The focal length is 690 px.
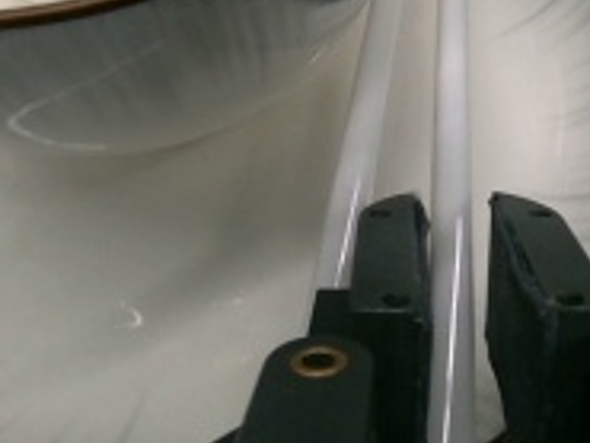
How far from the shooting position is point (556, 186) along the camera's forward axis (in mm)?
137

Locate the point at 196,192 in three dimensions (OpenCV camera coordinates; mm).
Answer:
(-20, -6, 150)

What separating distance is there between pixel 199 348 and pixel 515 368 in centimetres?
6.9

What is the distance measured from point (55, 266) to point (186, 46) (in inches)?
2.71

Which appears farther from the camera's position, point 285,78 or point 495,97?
point 495,97

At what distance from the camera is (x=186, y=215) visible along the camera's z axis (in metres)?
0.148

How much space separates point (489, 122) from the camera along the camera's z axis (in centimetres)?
14.9

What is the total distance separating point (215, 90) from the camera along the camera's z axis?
10.6 cm

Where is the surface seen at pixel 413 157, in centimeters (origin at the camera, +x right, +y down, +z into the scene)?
(2.6, -1.4, 14.7)

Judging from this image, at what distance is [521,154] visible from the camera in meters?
0.144

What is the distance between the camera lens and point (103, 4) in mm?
84

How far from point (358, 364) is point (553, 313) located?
22mm

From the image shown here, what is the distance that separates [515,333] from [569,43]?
3.63 inches

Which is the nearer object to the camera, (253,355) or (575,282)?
(575,282)

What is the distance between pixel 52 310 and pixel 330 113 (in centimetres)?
7.0

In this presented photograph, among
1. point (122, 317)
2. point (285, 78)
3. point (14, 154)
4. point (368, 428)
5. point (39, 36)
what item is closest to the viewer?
point (368, 428)

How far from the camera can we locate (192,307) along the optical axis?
0.138 m

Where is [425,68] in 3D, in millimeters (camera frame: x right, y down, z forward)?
(30, -35, 157)

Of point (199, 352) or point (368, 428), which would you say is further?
point (199, 352)

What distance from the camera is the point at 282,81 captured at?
118mm

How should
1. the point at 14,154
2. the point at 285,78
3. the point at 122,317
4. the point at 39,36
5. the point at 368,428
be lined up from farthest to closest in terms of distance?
1. the point at 14,154
2. the point at 122,317
3. the point at 285,78
4. the point at 39,36
5. the point at 368,428

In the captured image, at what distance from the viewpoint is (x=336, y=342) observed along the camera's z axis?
7.2 centimetres

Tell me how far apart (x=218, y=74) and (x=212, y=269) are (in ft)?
0.164
